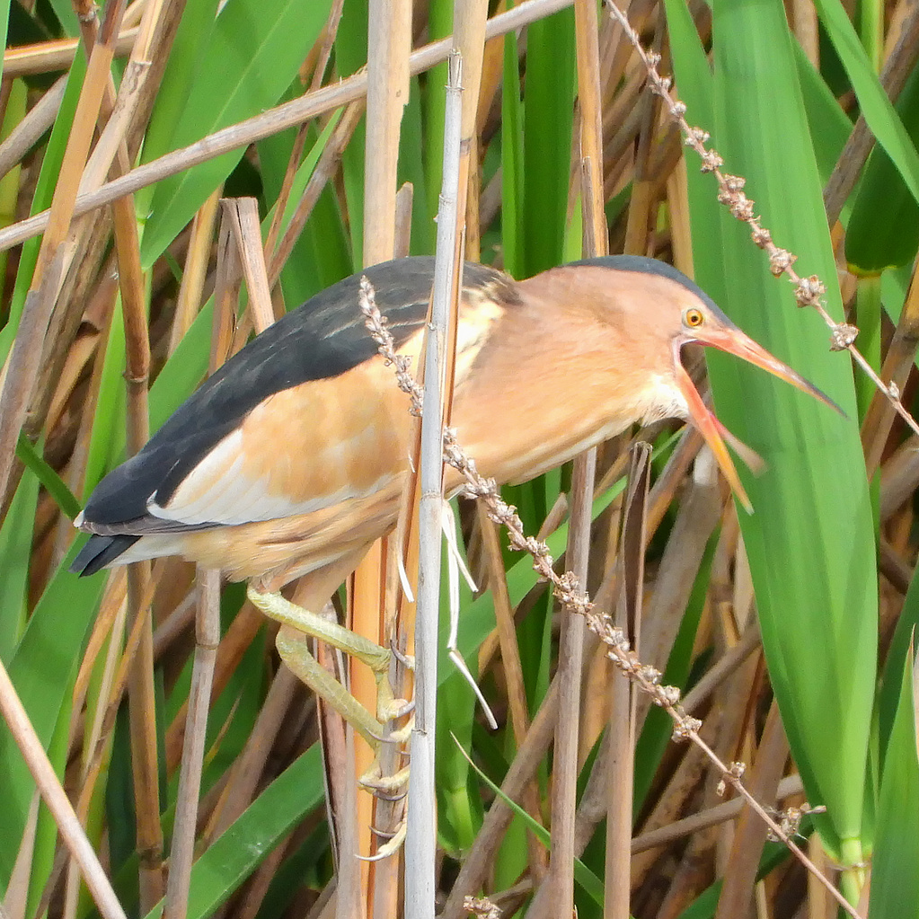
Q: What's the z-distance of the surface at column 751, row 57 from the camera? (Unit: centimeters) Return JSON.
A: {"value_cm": 57.1}
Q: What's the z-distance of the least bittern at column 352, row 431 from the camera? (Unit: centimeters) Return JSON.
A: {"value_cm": 63.6}
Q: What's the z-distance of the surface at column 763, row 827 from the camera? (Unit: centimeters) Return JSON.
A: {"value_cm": 67.4}
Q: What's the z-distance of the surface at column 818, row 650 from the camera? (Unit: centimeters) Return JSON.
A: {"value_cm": 57.9}
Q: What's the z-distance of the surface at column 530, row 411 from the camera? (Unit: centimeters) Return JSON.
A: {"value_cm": 62.7}
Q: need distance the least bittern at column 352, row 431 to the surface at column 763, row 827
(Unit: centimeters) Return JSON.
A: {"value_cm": 19.4}
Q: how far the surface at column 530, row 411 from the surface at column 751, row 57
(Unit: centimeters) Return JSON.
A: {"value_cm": 13.3}
